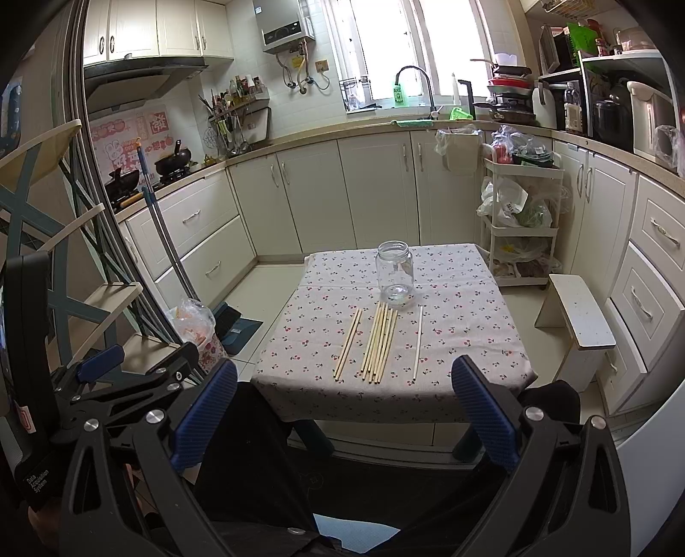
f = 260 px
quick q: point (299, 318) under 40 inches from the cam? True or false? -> True.
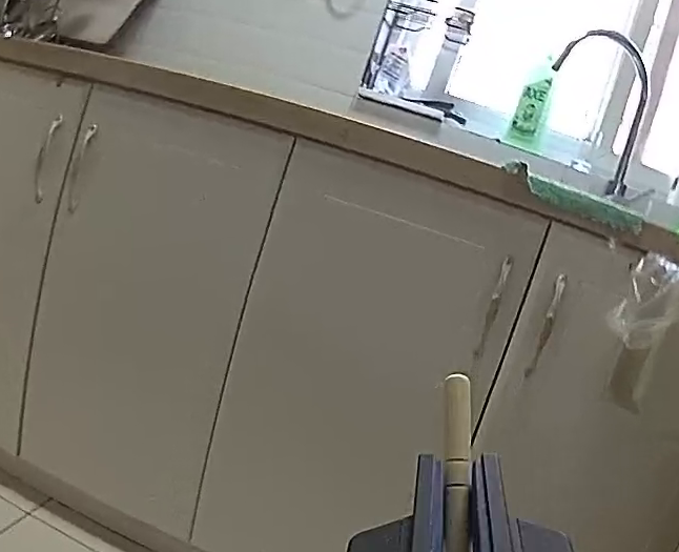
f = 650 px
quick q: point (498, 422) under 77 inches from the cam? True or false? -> True.
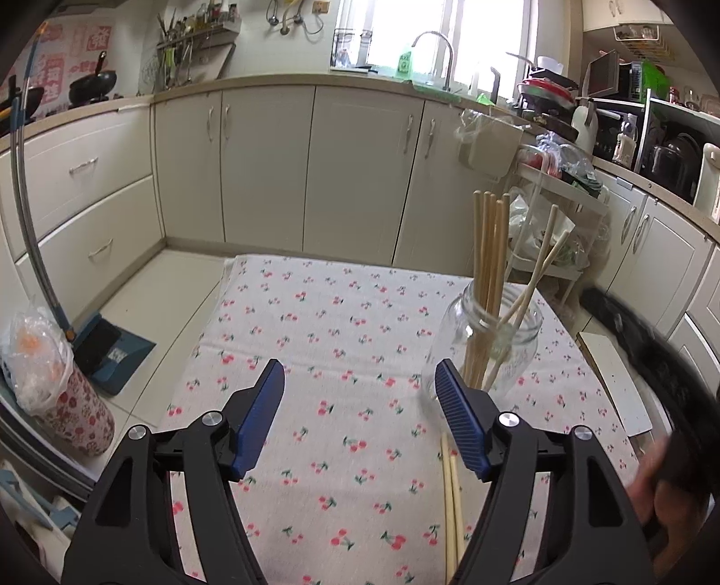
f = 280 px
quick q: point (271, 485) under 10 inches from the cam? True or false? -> True.
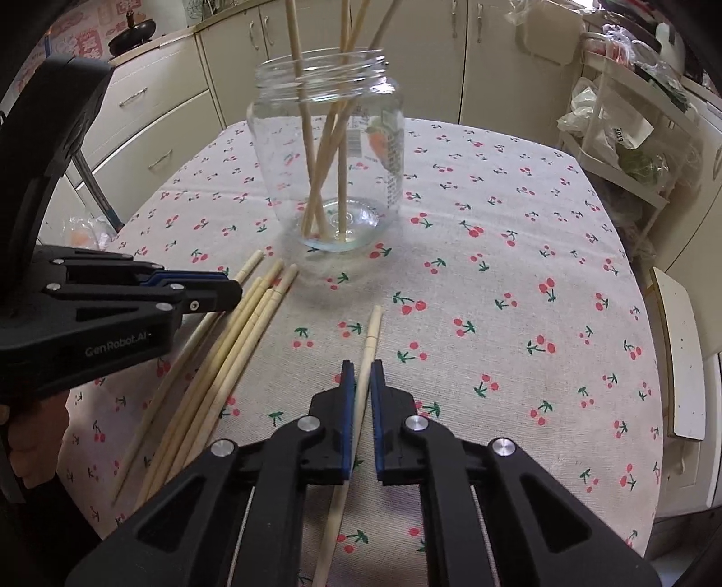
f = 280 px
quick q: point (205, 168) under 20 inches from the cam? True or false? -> True.
